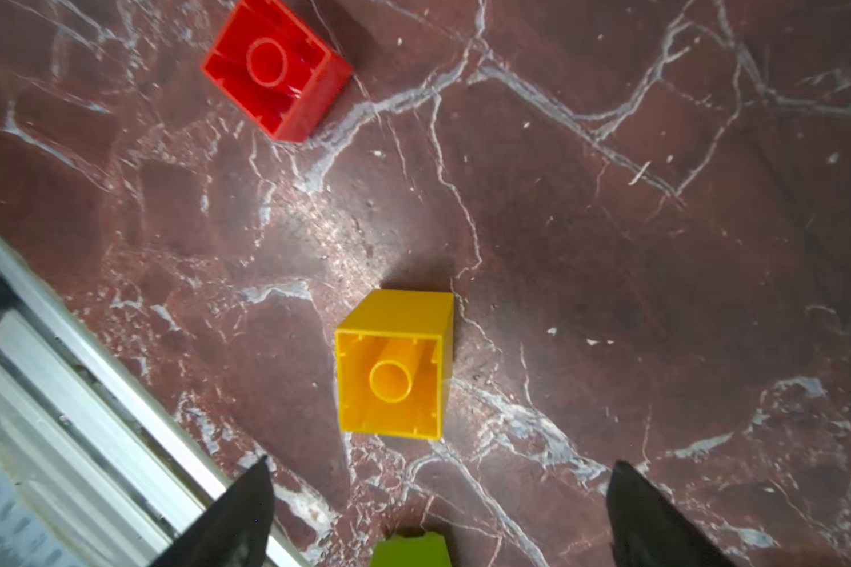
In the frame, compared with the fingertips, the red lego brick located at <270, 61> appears higher.
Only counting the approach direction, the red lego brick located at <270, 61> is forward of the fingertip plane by 7.2 centimetres.
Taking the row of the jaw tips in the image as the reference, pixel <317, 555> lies below it.
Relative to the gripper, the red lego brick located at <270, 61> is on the left.
